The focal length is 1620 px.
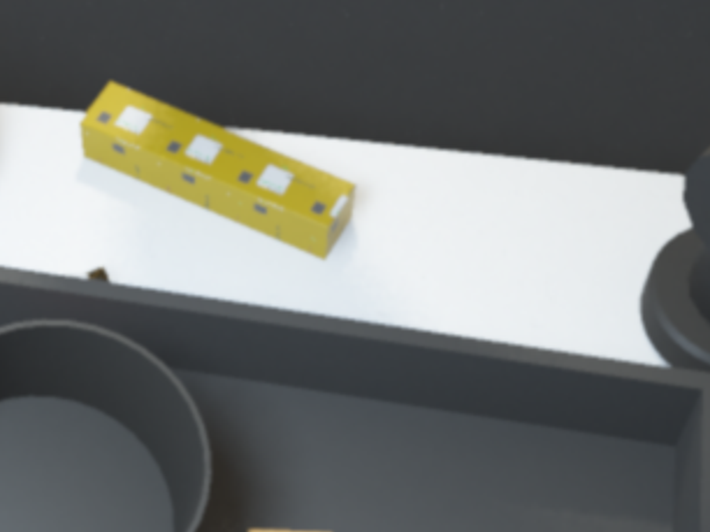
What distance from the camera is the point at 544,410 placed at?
1.060 metres

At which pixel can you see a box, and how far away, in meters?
[216,170], 1.136 meters

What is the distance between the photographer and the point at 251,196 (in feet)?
3.696

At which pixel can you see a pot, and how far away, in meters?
[12,500], 0.954 meters

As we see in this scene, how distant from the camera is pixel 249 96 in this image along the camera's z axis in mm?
1590

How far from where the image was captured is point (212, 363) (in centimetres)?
107.0

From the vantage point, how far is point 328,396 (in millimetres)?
1078
